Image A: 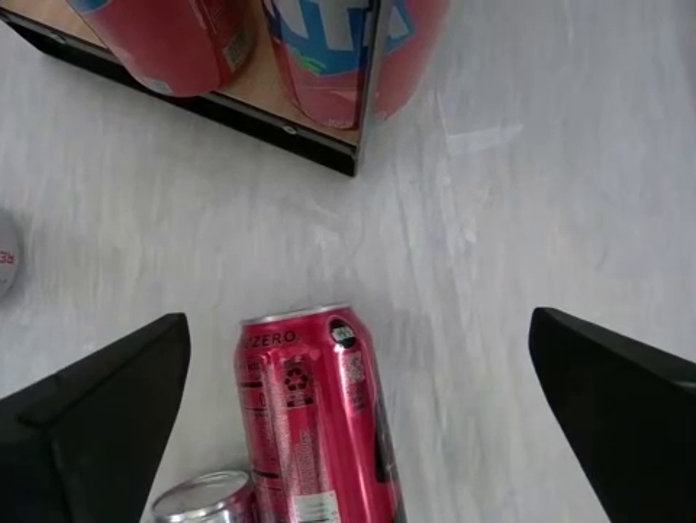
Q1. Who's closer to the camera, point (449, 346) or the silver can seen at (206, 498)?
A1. silver can seen at (206, 498)

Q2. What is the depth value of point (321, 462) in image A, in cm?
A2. 18.1

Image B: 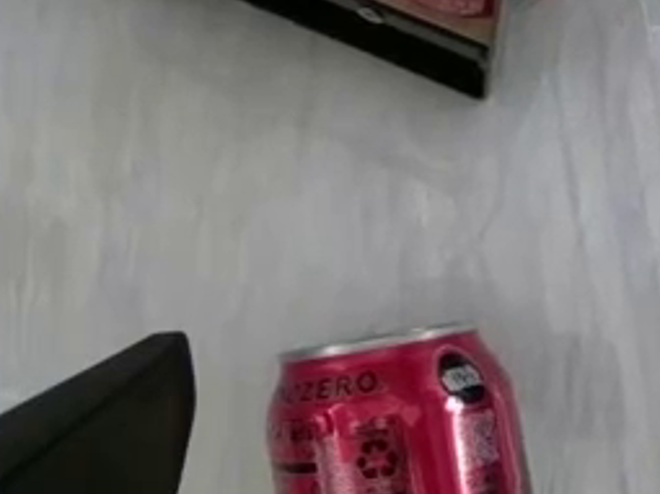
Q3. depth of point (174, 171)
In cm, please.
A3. 26.8

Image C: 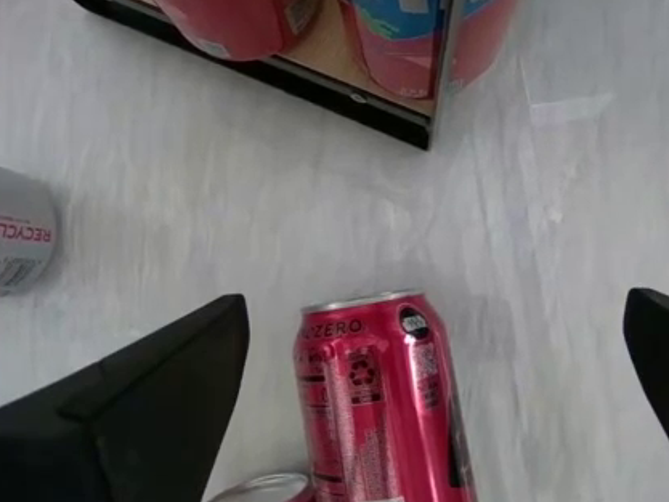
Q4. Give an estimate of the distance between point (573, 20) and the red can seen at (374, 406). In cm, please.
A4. 21.3

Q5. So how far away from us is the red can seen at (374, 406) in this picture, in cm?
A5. 18.5

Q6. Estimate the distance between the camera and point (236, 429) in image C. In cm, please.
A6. 25.6

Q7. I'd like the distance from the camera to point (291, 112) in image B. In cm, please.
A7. 26.5

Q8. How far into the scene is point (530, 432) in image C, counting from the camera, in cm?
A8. 23.7

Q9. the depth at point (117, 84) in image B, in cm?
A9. 27.3

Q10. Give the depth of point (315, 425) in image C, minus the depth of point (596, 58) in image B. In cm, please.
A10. -5.2

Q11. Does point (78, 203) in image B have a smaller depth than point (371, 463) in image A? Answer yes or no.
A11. No

